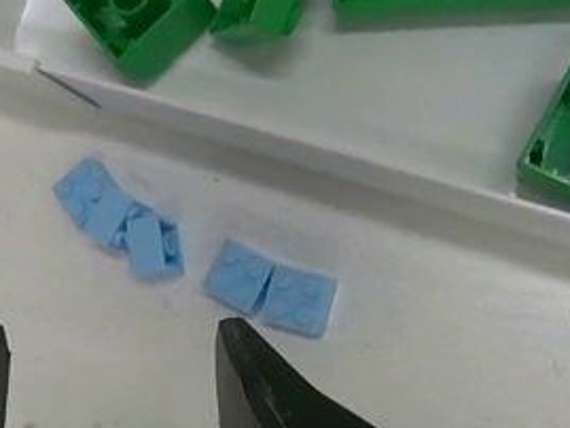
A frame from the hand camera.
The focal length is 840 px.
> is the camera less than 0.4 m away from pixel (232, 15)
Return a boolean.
True
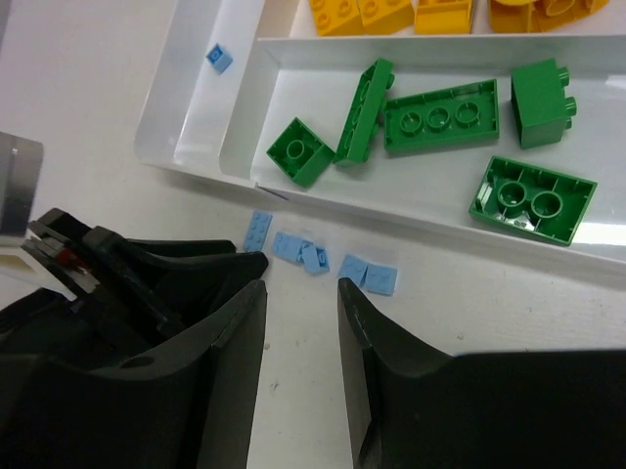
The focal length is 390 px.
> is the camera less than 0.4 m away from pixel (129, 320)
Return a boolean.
True
